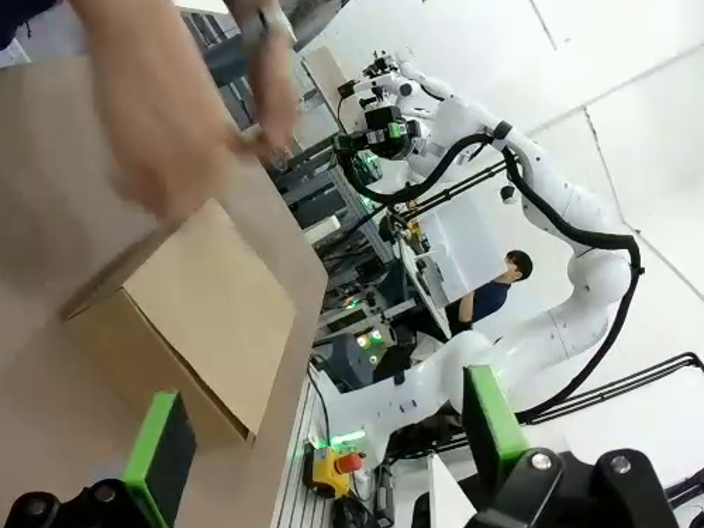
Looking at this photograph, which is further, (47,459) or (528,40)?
(528,40)

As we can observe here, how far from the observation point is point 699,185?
13.401 ft

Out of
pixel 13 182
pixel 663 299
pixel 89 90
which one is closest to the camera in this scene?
pixel 13 182

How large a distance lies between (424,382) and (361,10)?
11.374 ft

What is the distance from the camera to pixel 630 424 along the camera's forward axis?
8.841 feet

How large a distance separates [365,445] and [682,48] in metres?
4.529

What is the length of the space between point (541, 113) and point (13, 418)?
436.8cm

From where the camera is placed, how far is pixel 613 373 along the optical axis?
311.0cm

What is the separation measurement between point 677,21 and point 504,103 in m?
1.874

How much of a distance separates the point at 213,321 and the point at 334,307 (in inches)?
100.80

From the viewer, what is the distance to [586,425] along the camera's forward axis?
285.3 cm

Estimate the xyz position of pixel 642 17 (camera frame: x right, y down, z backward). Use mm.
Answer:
(2541, -2066, -3524)

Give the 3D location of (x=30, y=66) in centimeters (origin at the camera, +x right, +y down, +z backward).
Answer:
(-36.2, -22.2, -46.5)

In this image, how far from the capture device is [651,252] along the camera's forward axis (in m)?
3.834

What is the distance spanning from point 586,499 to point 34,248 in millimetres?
456

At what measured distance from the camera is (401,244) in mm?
2729

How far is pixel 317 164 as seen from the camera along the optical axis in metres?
2.983

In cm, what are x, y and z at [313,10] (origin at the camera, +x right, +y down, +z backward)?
(-19.1, -134.3, -247.4)

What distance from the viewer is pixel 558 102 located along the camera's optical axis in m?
3.946

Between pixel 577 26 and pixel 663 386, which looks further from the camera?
pixel 577 26

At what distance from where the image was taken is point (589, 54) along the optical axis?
372.3 cm

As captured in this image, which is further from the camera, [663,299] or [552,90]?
[552,90]

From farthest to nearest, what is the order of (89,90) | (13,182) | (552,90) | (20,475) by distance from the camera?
(552,90)
(89,90)
(13,182)
(20,475)
